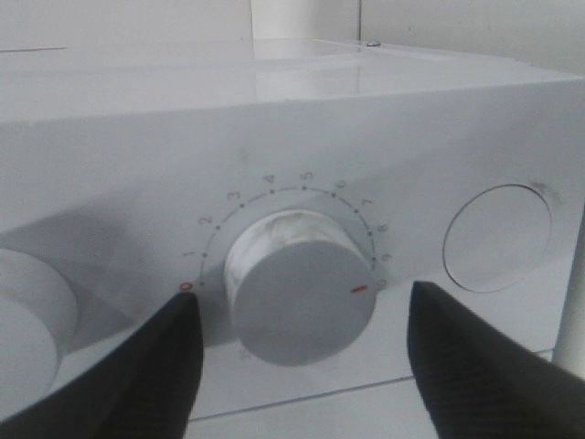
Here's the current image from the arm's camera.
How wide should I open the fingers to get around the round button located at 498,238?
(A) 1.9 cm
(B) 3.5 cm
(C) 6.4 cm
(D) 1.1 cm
(B)

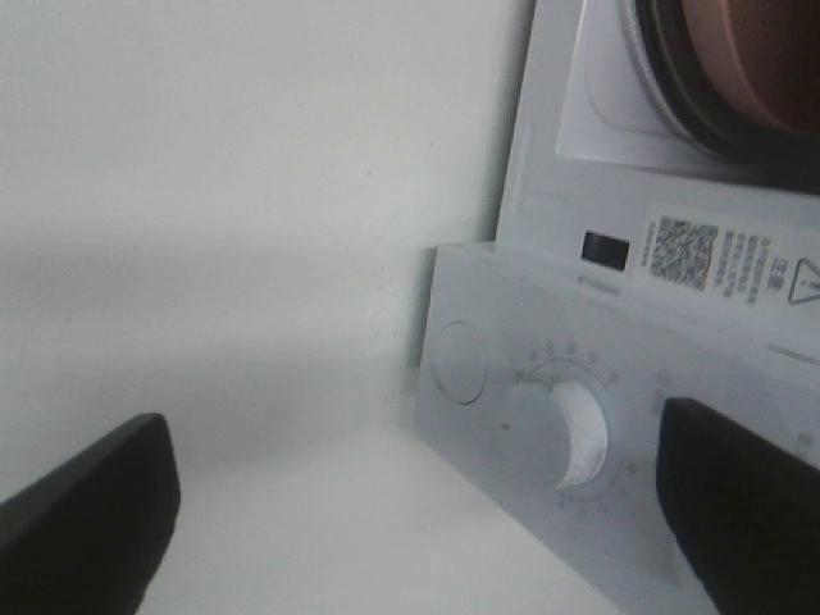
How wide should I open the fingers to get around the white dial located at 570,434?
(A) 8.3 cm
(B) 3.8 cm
(B)

